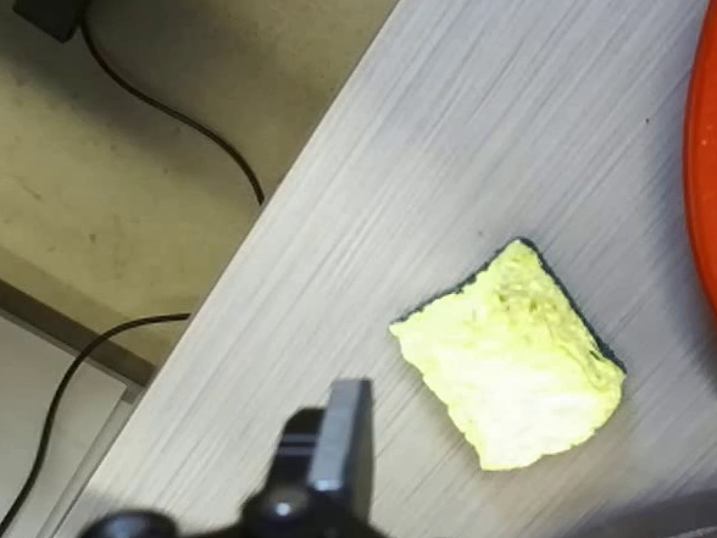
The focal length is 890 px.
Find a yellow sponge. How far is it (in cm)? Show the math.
Position in the image: (499, 344)
Edge pixels: (460, 287), (571, 445)
Size in pixels = √((571 - 460)² + (445 - 287)²) = 193 px
Actual size ≈ 6.3 cm
Distance from the camera = focal length × actual size / size in pixels = 890 × 6.3 / 193 = 29.1 cm
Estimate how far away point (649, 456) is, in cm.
31.8
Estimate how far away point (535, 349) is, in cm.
27.5
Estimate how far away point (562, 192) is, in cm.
27.5
